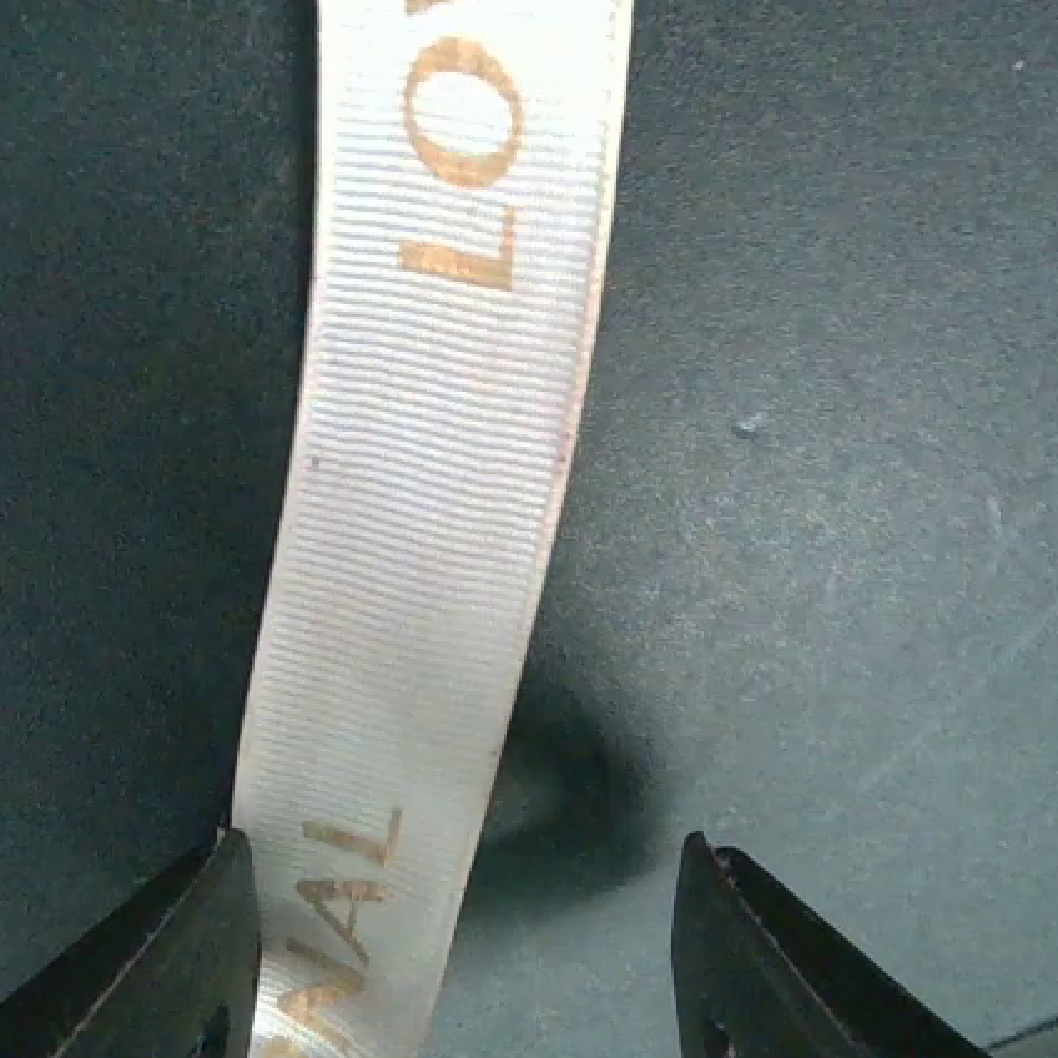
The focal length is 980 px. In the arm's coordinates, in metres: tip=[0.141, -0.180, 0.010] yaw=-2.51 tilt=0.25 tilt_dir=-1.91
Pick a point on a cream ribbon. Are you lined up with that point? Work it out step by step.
Cream ribbon: pixel (470, 71)
Where the gripper would land: (465, 896)
Error right in the picture ~ -0.001 m
Error up in the picture ~ 0.074 m
Picture right, in the arm's axes = (cos(yaw), sin(yaw)) = (cos(-2.51), sin(-2.51)) = (-0.807, -0.590)
Picture up, in the arm's axes = (-sin(yaw), cos(yaw)) = (0.590, -0.807)
Move = error right * picture right + error up * picture up = -0.001 * (-0.807, -0.590) + 0.074 * (0.590, -0.807) = (0.044, -0.059) m
Target = tip + move = (0.141, -0.180) + (0.044, -0.059) = (0.185, -0.239) m
Length of the move = sqrt(0.044**2 + (-0.059)**2) = 0.074 m
Lined up (within 0.02 m)? 0.074 >= 0.02, so no
